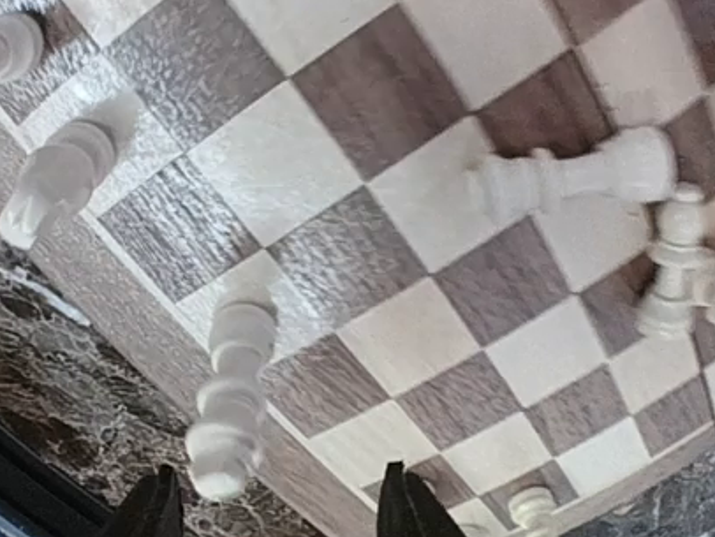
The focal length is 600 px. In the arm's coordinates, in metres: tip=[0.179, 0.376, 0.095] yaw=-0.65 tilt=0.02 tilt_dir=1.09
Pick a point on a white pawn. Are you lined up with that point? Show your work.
White pawn: at (2, 51)
Going straight down, the gripper lands at: (281, 293)
Offset right in the image: about -0.058 m
Offset up in the image: about 0.066 m
Image right, in the arm's axes = (cos(yaw), sin(yaw)) = (cos(-0.65), sin(-0.65)) = (0.796, -0.605)
Image up, in the arm's axes = (-sin(yaw), cos(yaw)) = (0.605, 0.796)
Move = offset right * image right + offset up * image up = -0.058 * (0.796, -0.605) + 0.066 * (0.605, 0.796) = (-0.006, 0.088) m
Goal = tip + move = (0.179, 0.376) + (-0.006, 0.088) = (0.173, 0.464) m
Length of the move = sqrt((-0.006)^2 + 0.088^2) = 0.088 m
Lined up (within 0.02 m)? 0.088 >= 0.02, so no
